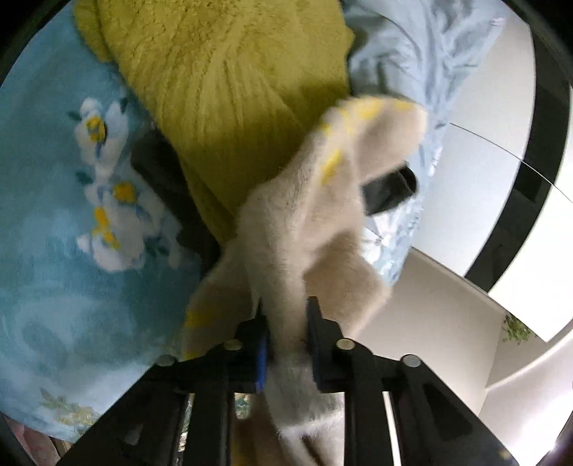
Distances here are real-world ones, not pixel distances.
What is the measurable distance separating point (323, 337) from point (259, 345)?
0.091 feet

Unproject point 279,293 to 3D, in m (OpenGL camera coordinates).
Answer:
(-0.003, -0.024, -0.104)

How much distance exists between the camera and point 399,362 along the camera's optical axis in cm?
6.8

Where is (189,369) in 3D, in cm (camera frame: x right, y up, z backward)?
(-3.5, -4.6, -6.6)

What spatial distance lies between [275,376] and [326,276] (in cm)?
9.0

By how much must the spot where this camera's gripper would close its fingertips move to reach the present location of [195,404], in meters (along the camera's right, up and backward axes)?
(-0.026, -0.013, 0.082)

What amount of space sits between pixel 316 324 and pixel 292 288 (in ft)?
0.07

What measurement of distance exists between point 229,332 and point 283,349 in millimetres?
50

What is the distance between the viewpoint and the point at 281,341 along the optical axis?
0.10m

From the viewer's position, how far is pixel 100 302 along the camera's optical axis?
0.14 meters

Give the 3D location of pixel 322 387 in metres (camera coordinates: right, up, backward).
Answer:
(0.014, -0.052, -0.068)

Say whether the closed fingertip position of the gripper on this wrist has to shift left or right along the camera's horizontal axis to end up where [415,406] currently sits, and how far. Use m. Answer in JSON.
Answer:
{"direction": "right", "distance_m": 0.041}

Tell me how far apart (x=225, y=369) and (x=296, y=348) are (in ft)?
0.13

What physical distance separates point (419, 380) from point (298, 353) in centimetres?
5.8

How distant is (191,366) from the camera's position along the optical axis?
0.220 feet

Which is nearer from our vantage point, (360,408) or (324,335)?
(360,408)

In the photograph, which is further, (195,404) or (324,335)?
(324,335)

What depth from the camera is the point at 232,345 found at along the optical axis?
8.0cm

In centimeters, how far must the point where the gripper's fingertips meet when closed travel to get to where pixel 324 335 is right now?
4.6

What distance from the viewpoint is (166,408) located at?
0.05 m

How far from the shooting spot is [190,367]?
0.07m

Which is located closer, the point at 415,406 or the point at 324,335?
the point at 415,406

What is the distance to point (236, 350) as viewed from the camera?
7.8 centimetres

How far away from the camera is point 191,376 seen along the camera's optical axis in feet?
0.20
